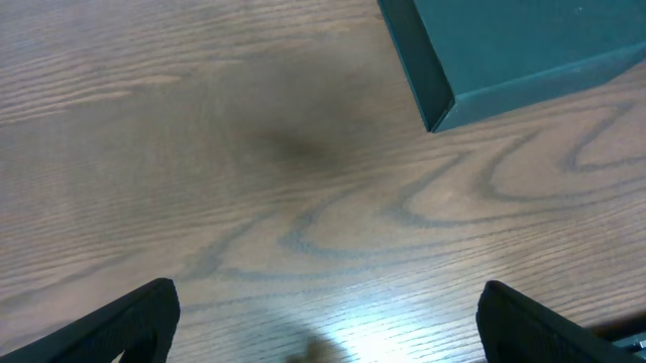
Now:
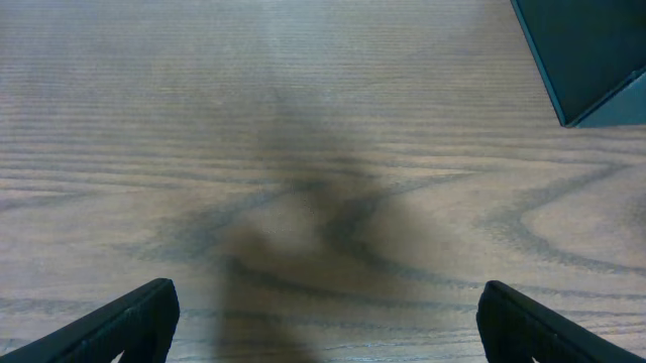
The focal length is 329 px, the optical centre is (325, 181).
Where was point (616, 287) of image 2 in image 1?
[459, 235]
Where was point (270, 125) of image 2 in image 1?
[234, 178]
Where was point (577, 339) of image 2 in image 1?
on the gripper
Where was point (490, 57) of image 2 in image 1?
[375, 87]
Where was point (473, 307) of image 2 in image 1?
[376, 265]
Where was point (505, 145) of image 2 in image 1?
[389, 156]
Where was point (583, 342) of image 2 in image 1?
on the gripper
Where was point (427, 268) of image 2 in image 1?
[347, 249]
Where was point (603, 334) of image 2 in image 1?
[451, 264]
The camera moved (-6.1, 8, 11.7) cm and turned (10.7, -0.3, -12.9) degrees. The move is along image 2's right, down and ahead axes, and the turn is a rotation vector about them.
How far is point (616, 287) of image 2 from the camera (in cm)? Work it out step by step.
Same point in image 1: (459, 235)
Lens distortion: small
With the camera's turn undone = (459, 235) rotated by (-10.7, 0.3, 12.9) degrees = (445, 332)
Shift in x = 445 - 616 = -171 px
Pixels from centre = 445 - 325 = 120 px
Depth = (focal length * move right - pixels from centre * move ahead) / shift = (329 * (-6.1) - 120 * 11.7) / (-171) = (-2006.9 - 1404) / (-171) = -3410.9 / (-171) = 19.9 cm
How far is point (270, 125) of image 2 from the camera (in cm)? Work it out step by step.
Same point in image 1: (234, 178)
Lens distortion: small
With the camera's turn undone = (234, 178) rotated by (-10.7, 0.3, 12.9) degrees = (231, 219)
Shift in y = 219 - 125 = 94 px
Pixels from centre = 219 - 181 = 38 px
Depth = (focal length * move down - pixels from centre * move ahead) / shift = (329 * 8 - 38 * 11.7) / 94 = (2632 - 444.6) / 94 = 2187.4 / 94 = 23.3 cm
